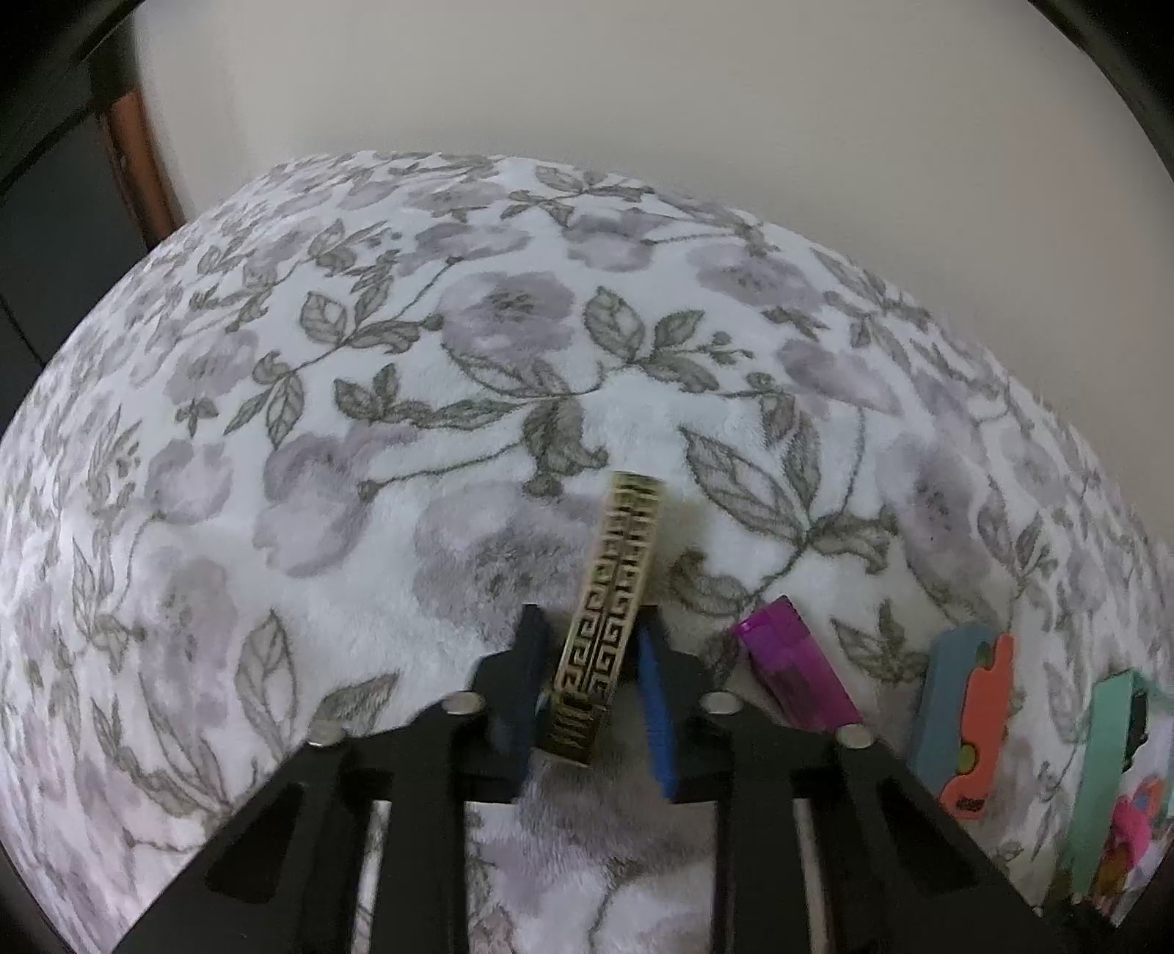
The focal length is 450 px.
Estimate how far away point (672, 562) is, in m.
0.135
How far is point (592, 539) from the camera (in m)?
0.137
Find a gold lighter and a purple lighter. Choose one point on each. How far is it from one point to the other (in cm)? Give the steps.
Gold lighter: pixel (607, 624), depth ≈ 10.7 cm
Purple lighter: pixel (795, 674), depth ≈ 11.0 cm
Difference across the image ≈ 5.7 cm
Depth difference = 11.0 - 10.7 = 0.3 cm
Straight-line distance = √(difference across the image² + depth difference²) = √(5.7² + 0.3²) = 5.7 cm
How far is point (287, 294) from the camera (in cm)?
19.4
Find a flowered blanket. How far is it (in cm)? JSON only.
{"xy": [366, 456], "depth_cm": 14.6}
